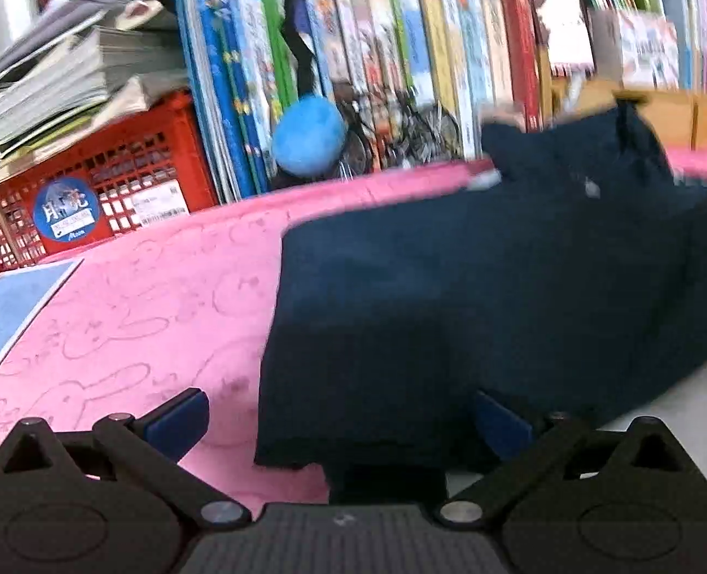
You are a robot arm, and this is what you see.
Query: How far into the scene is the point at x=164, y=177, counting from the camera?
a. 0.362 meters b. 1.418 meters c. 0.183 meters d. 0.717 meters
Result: a
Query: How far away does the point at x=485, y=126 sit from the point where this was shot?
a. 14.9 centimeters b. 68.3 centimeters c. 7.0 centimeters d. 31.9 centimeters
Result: d
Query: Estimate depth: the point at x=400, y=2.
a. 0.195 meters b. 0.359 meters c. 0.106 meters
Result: b
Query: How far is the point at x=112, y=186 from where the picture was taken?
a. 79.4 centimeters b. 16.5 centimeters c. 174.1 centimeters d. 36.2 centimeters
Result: d
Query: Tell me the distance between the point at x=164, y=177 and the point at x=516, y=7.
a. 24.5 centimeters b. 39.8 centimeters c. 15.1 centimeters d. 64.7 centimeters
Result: b
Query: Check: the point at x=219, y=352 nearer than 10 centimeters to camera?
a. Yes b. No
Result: b
